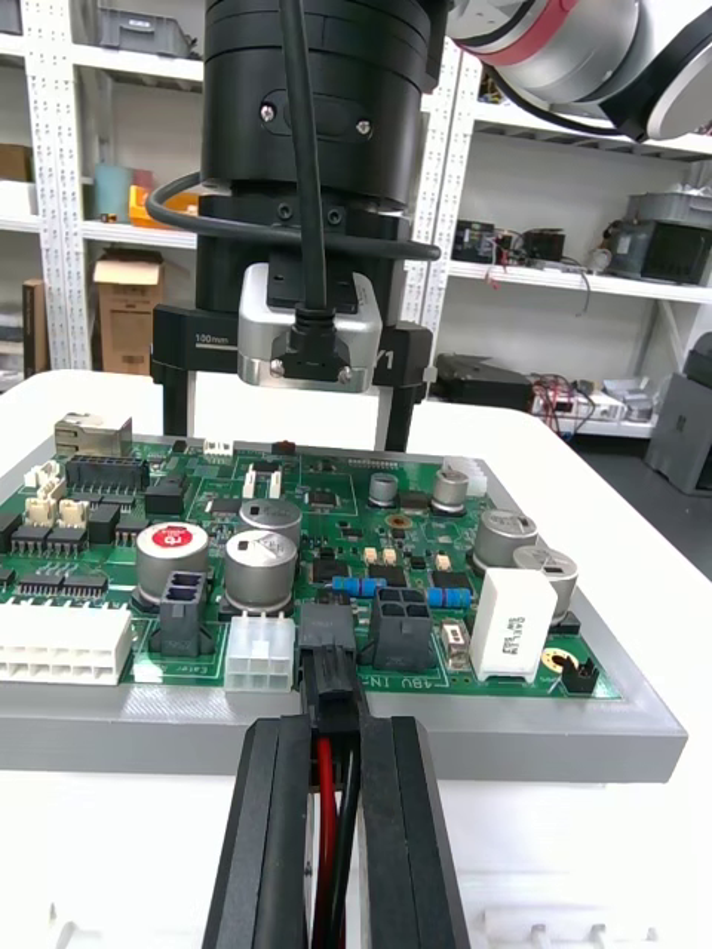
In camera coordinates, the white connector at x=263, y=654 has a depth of 127 mm.
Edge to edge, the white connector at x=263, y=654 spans 15 mm.
